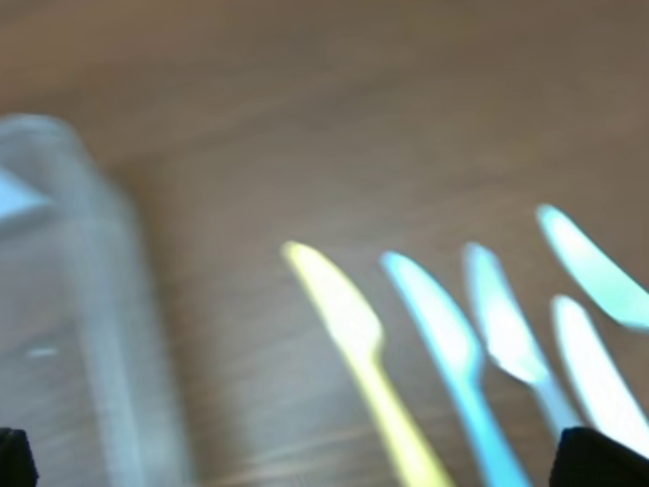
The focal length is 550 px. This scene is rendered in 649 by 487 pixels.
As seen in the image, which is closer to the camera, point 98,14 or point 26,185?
point 26,185

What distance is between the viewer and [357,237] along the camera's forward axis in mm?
336

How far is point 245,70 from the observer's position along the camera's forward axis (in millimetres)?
374

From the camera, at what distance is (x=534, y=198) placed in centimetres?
32.9

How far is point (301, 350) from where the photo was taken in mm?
324

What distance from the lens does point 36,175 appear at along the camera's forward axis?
0.312m

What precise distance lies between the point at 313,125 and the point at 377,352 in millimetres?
149

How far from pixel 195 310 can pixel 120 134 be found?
0.453ft

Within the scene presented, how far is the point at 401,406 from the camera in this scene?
31.0 cm

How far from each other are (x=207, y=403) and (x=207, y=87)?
0.211 metres

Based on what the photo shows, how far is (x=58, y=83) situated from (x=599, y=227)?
14.76 inches

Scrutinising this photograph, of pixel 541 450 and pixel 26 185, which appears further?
pixel 26 185

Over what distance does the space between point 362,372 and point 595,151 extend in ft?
0.616

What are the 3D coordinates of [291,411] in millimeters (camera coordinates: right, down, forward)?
(-20, 97, 316)

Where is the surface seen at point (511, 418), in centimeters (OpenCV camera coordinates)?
(10.0, 9.5, 30.2)

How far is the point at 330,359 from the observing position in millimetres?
321

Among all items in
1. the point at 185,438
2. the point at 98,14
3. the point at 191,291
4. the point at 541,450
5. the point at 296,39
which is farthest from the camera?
the point at 98,14

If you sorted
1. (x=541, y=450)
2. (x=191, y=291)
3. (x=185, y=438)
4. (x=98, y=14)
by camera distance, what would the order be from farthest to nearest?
(x=98, y=14), (x=191, y=291), (x=185, y=438), (x=541, y=450)

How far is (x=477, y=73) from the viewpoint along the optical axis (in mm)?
352

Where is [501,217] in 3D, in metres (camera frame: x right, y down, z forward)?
(0.103, -0.015, 0.329)

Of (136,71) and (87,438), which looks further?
(136,71)

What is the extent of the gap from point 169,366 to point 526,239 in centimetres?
22.5

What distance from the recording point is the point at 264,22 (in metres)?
0.381
